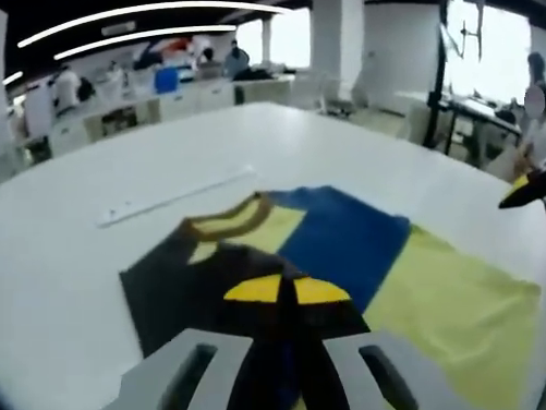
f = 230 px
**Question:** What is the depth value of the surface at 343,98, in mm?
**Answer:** approx. 3390 millimetres

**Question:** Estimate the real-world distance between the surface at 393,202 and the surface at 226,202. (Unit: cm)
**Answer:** approx. 25.9 centimetres

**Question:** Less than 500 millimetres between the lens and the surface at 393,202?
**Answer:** yep

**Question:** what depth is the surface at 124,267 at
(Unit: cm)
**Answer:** approx. 23.0 centimetres

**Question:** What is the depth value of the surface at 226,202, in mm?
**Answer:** approx. 345 millimetres

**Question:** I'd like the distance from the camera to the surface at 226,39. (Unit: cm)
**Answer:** approx. 516.8 centimetres

